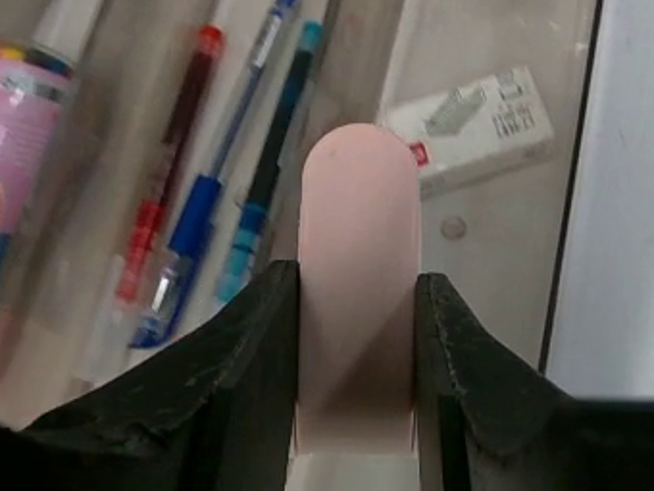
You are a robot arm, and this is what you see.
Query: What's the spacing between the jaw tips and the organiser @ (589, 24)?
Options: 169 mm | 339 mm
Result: 169 mm
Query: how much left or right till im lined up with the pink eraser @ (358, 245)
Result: Right 1 mm.
